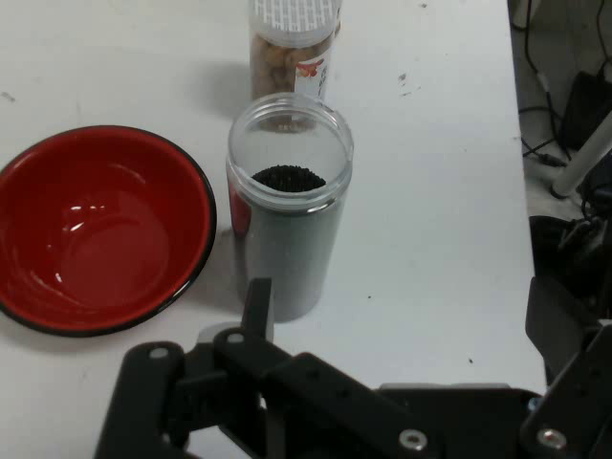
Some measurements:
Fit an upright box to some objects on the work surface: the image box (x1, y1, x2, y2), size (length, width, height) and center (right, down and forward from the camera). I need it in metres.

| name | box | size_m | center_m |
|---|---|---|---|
| clear plastic jar | [227, 93, 353, 321] | [0.062, 0.059, 0.178] | [-0.013, 0.002, 0.357] |

